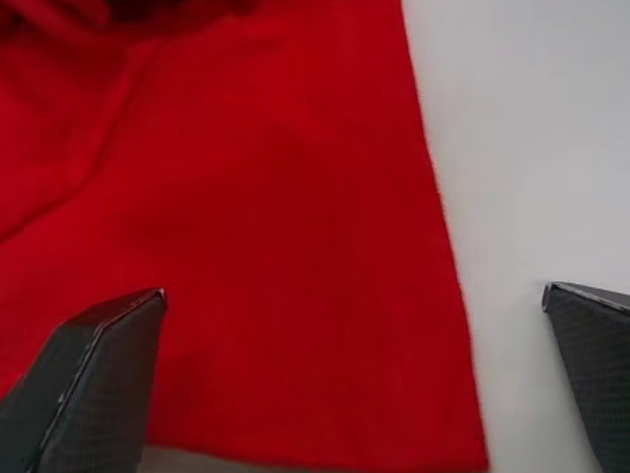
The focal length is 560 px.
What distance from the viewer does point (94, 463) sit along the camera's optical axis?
0.217ft

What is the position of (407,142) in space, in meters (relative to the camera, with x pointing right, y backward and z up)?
(0.020, -0.121, 0.020)

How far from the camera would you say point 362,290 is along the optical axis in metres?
0.108

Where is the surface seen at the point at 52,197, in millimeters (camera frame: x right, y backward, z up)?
(-64, -134, 9)

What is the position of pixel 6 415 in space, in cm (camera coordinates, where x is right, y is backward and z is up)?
(-3.5, -6.0, -2.0)

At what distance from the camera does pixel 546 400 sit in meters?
0.093

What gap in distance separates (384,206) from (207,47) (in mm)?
69

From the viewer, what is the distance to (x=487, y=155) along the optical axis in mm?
115

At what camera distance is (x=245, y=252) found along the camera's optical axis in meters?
0.120

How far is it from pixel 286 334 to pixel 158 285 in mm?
30

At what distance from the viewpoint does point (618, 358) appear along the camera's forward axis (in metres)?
0.078

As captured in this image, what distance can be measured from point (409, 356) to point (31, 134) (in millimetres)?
113

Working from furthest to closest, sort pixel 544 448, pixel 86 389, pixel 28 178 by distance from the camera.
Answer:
pixel 28 178 → pixel 544 448 → pixel 86 389

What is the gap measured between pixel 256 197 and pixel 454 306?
0.047 metres

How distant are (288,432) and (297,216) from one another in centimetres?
4.4

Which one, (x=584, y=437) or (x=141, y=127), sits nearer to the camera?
(x=584, y=437)

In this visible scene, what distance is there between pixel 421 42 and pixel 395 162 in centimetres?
3.6

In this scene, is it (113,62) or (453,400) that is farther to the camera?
(113,62)

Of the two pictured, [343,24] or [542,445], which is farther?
[343,24]

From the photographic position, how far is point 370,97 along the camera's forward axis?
0.130m

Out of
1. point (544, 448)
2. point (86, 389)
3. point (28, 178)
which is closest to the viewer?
point (86, 389)

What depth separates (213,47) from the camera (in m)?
0.146

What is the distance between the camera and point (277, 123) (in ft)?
0.409
